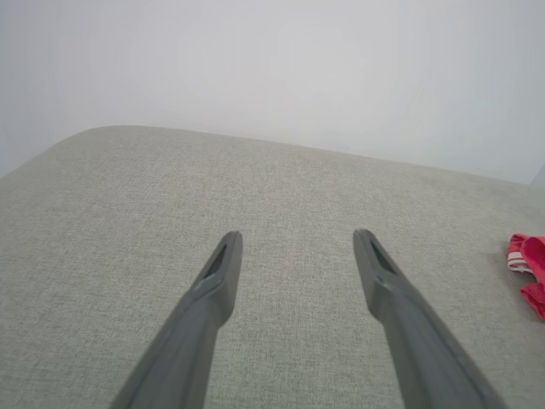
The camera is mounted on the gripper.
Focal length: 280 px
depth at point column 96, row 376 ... 0.175 metres.
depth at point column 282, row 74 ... 0.567 metres.
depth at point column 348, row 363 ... 0.192 metres.
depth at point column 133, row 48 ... 0.551 metres.
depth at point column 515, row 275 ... 0.259 metres.
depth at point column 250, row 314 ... 0.213 metres.
